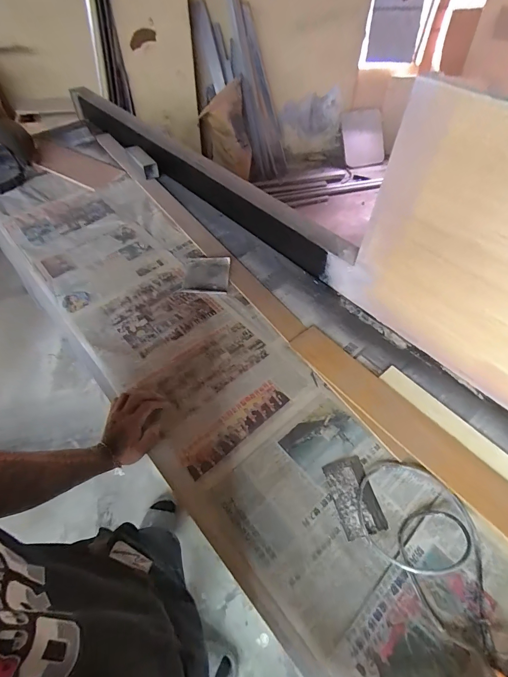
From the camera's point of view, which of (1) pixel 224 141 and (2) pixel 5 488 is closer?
(2) pixel 5 488

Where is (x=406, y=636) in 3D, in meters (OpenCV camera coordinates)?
(0.210, 0.409, 0.470)

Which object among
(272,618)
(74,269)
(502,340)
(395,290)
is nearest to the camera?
(272,618)

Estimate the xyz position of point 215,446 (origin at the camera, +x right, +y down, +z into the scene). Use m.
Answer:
(-0.070, 0.195, 0.621)

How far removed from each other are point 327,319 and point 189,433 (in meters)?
0.406

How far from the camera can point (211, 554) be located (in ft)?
3.870

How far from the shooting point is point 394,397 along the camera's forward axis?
0.681 metres

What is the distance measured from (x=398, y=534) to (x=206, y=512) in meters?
0.304

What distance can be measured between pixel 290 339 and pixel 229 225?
478mm

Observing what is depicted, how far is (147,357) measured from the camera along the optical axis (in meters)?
0.741

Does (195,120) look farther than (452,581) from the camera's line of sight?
Yes

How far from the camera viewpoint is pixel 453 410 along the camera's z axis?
0.672 m

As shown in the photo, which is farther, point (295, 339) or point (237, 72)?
point (237, 72)

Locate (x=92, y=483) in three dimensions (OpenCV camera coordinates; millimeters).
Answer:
(-619, 557, 1317)

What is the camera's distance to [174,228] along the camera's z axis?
101.7cm

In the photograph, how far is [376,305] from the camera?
0.796 m

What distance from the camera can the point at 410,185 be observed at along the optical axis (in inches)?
23.45

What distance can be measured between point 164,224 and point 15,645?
3.259 feet

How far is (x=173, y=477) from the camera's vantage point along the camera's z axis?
0.586 meters

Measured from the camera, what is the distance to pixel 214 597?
1.140 metres

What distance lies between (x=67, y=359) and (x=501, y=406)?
175.2 cm

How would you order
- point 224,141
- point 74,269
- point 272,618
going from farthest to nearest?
point 224,141 → point 74,269 → point 272,618

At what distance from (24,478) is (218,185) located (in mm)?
897
